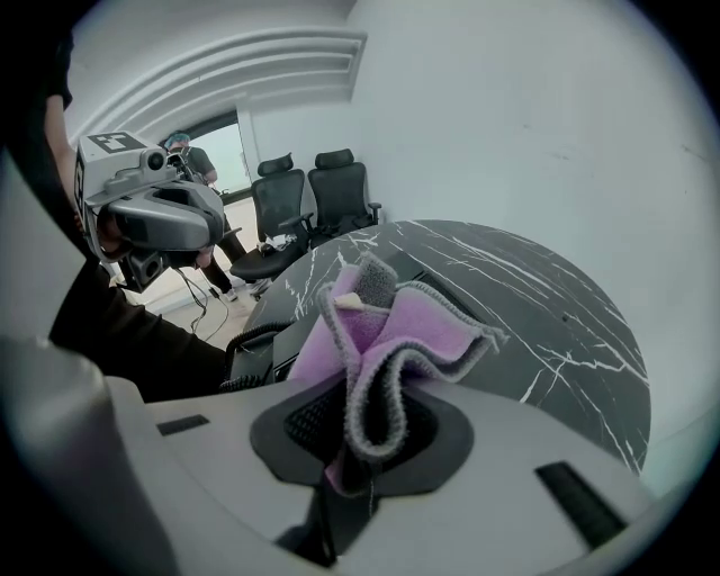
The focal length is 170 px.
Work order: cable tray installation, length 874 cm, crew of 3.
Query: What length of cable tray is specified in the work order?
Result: 874 cm
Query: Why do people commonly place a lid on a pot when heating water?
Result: A lid retains heat, so the water boils sooner.
Query: Which one is more in the foreground, the chairs at pixel column 336, row 194 or the spot at column 282, row 291?
Result: spot at column 282, row 291
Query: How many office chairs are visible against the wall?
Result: Two chairs
Query: Please verify whether the lens is less than 300 mm from the spot at pixel column 288, row 344. Reply YES or NO.
Result: YES.
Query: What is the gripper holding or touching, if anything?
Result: A purple and grey cloth
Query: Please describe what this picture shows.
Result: A fisheye view shows a gripper with a folded piece of fabric above a dark, white-veined round table, with office chairs and people holding devices in a pale room.
